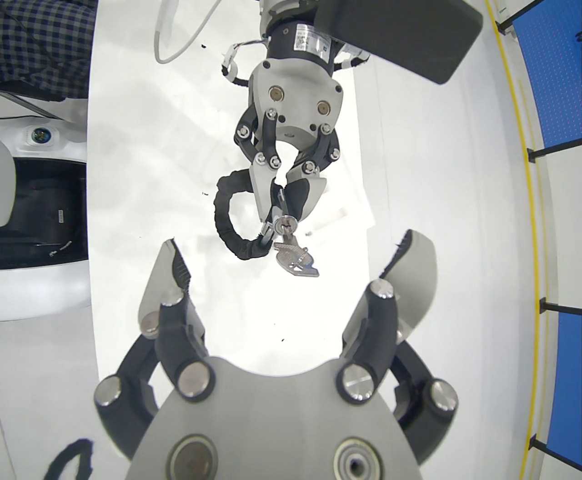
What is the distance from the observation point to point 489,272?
66.53 inches

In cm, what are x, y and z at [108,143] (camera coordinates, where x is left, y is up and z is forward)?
(33.5, 16.4, 39.5)

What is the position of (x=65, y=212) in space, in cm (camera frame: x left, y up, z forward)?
(69.4, 5.6, 64.7)

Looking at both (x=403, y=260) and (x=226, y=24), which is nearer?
(x=403, y=260)

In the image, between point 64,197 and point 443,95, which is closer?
point 64,197

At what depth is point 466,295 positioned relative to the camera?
62.11 inches

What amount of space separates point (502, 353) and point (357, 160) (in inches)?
94.02

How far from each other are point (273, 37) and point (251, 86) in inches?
1.77

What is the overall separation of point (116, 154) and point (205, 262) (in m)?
0.27

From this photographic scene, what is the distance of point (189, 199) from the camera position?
1.443 ft

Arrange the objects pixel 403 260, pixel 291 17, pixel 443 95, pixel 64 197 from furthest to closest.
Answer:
pixel 443 95 > pixel 64 197 > pixel 291 17 > pixel 403 260

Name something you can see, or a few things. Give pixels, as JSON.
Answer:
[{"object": "key", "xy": [297, 262]}]

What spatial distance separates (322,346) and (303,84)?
1.760ft

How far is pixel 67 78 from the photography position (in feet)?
1.50

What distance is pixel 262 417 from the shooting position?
5.1cm

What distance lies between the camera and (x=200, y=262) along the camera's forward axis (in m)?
0.44

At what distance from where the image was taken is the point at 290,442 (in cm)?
4.6

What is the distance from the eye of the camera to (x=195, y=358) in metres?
0.07
